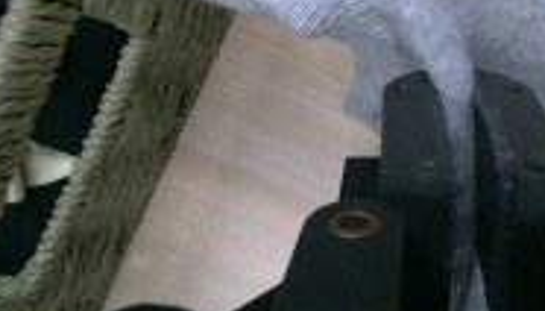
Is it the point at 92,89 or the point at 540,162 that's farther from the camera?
the point at 92,89

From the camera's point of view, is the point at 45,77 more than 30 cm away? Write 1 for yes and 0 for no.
0

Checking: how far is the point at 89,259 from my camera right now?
22.9 cm

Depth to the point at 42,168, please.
23.4 cm

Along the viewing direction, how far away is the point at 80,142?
22.4 cm

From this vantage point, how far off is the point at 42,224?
24.3 cm

